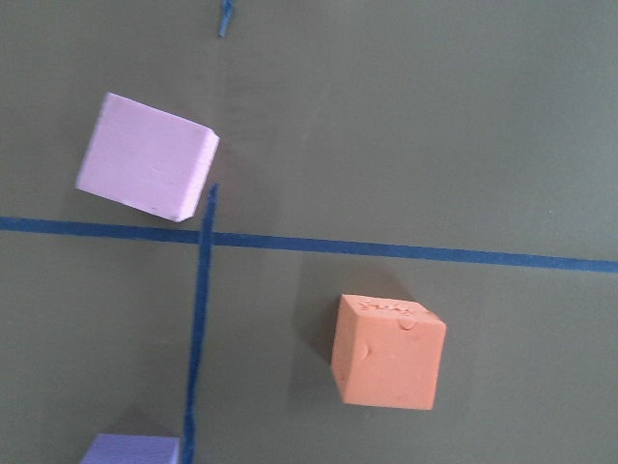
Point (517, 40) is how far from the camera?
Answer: about 34.4 centimetres
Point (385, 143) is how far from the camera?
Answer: about 34.0 centimetres
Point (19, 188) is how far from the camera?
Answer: about 31.4 centimetres
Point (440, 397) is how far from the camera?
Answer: about 36.8 centimetres
